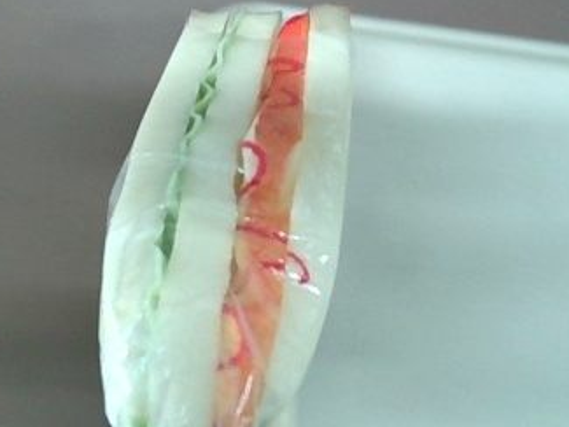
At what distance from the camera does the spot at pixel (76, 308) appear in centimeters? 27.8
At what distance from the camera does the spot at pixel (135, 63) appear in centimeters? 24.9
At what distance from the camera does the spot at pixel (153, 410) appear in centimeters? 11.4
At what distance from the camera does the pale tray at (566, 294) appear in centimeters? 28.2
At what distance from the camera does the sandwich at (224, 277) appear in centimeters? 12.2
